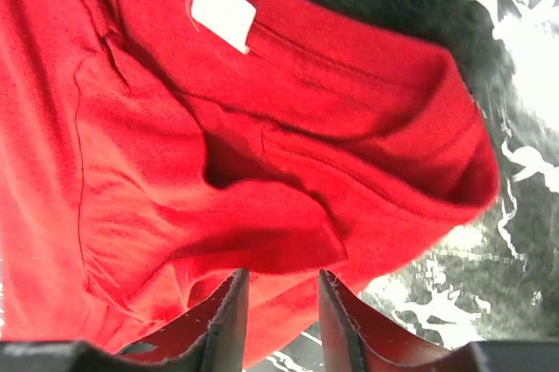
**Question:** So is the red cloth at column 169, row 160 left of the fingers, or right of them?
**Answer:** left

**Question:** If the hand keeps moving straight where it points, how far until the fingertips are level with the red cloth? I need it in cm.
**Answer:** 6.5 cm

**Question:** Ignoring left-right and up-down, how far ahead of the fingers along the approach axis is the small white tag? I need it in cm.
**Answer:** 7.6 cm

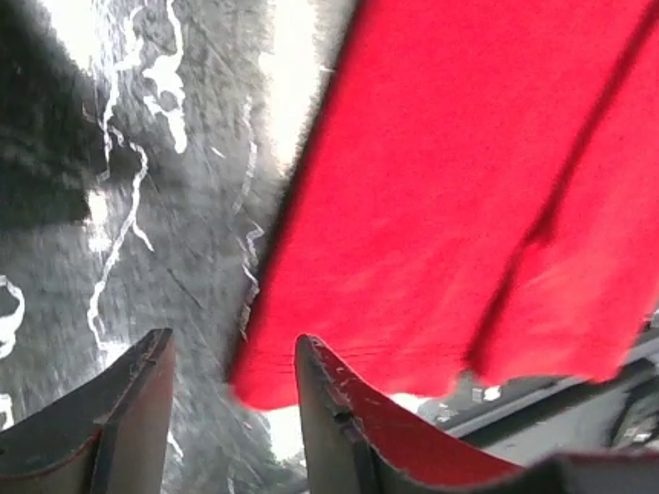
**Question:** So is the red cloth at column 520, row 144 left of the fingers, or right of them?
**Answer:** right

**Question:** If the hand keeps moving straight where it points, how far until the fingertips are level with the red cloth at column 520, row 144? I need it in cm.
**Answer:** 10.3 cm

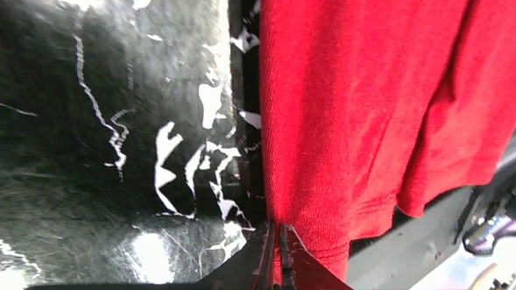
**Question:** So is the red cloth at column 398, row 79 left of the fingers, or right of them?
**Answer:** right

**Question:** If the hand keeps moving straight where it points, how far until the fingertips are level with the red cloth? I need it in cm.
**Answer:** 5.6 cm

